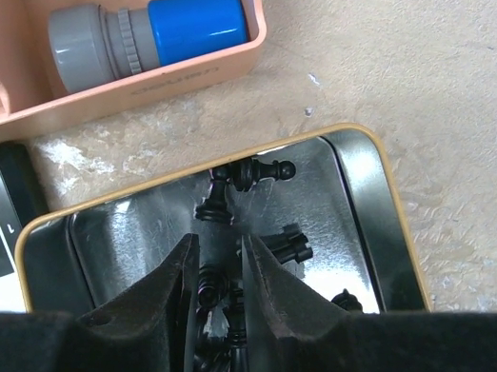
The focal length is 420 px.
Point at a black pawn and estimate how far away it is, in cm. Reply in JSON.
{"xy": [248, 169], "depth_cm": 15.5}
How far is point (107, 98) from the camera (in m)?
0.136
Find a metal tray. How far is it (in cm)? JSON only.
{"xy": [123, 231], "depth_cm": 16.9}
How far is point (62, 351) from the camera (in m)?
0.037
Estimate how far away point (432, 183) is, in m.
0.173
